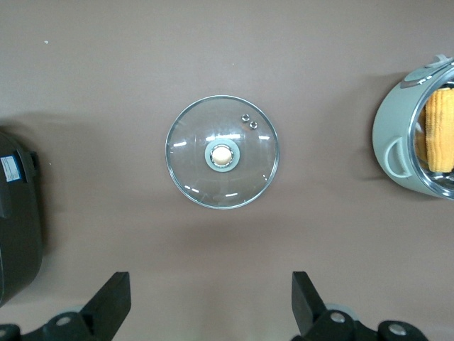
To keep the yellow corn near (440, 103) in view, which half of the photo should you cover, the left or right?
left
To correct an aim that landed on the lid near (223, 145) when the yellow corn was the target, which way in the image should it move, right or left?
right
